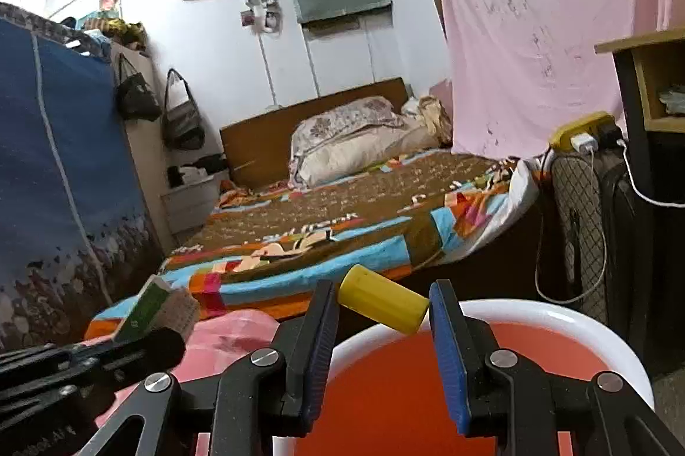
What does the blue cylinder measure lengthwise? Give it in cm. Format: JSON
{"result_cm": null}
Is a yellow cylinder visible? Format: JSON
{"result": true}
